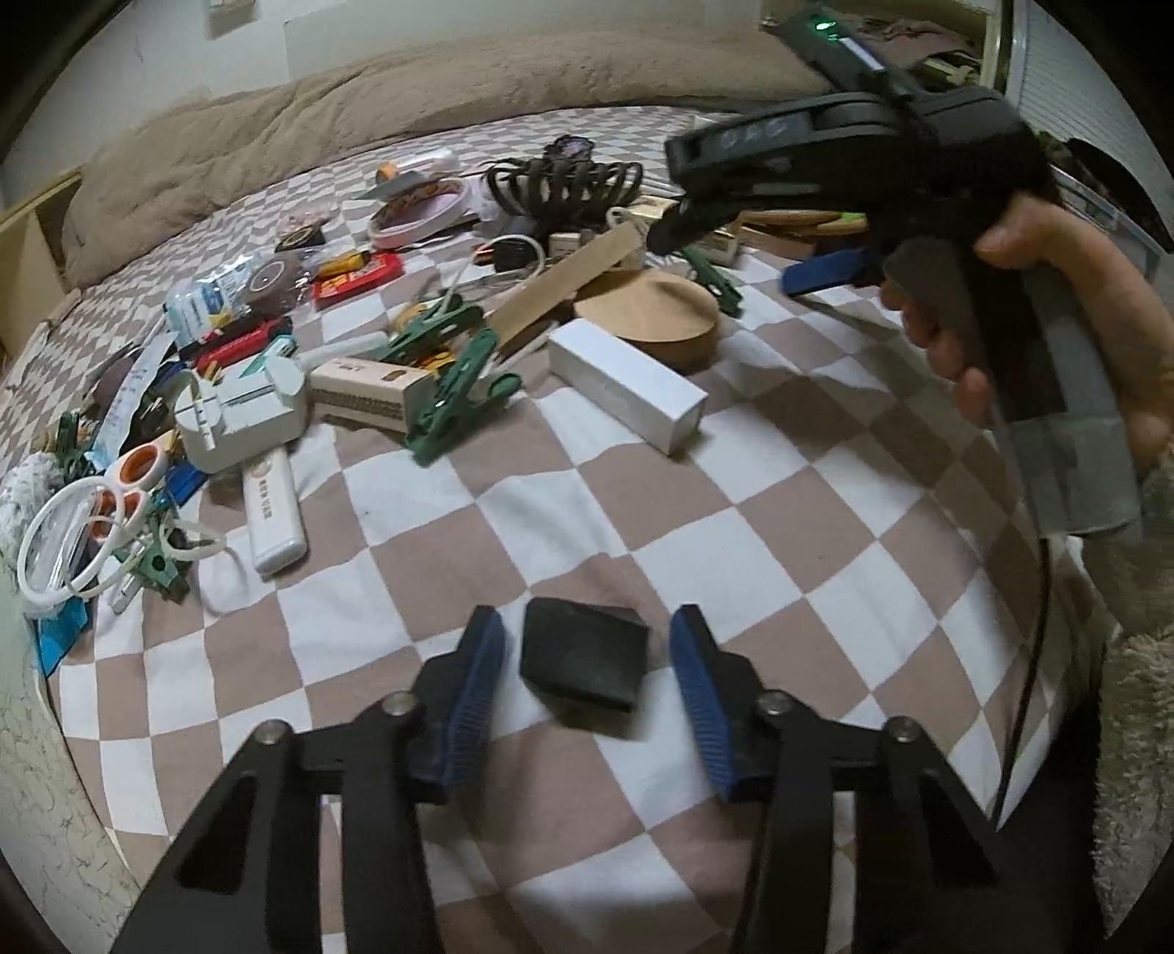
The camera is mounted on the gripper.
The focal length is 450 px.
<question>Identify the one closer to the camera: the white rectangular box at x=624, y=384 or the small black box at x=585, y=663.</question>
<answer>small black box</answer>
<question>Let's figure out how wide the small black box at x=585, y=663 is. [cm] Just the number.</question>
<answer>3.1</answer>
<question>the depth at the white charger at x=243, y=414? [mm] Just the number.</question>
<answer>147</answer>
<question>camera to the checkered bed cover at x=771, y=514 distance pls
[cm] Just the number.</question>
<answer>14.3</answer>
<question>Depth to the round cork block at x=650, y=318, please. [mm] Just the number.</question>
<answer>181</answer>
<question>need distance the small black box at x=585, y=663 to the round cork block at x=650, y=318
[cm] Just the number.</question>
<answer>14.5</answer>
